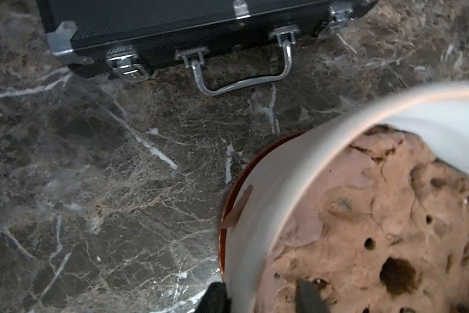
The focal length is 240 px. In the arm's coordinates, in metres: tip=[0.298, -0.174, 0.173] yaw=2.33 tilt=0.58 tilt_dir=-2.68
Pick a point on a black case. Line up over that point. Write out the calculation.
Black case: at (148, 7)
Going straight down, the gripper lands at: (234, 221)
Error right in the image ≈ -0.072 m
Error up in the image ≈ 0.171 m
Image right, in the arm's axes = (cos(yaw), sin(yaw)) = (cos(2.33), sin(2.33)) = (-0.688, 0.725)
Image up, in the arm's axes = (-sin(yaw), cos(yaw)) = (-0.725, -0.688)
Move = error right × image right + error up × image up = -0.072 × (-0.688, 0.725) + 0.171 × (-0.725, -0.688) = (-0.074, -0.170) m
Goal = tip + move = (0.298, -0.174) + (-0.074, -0.170) = (0.224, -0.344) m
Distance to move = √((-0.074)² + (-0.170)²) = 0.185 m
Lined up before the move (within 0.02 m)? 0.185 ≥ 0.02, so no
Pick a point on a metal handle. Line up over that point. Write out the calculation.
Metal handle: at (285, 34)
Going straight down, the gripper lands at: (234, 221)
Error right in the image ≈ 0.050 m
Error up in the image ≈ 0.180 m
Image right, in the arm's axes = (cos(yaw), sin(yaw)) = (cos(2.33), sin(2.33)) = (-0.688, 0.725)
Image up, in the arm's axes = (-sin(yaw), cos(yaw)) = (-0.725, -0.688)
Move = error right × image right + error up × image up = 0.050 × (-0.688, 0.725) + 0.180 × (-0.725, -0.688) = (-0.165, -0.088) m
Goal = tip + move = (0.298, -0.174) + (-0.165, -0.088) = (0.133, -0.262) m
Distance to move = √((-0.165)² + (-0.088)²) = 0.187 m
Lined up before the move (within 0.02 m)? 0.187 ≥ 0.02, so no
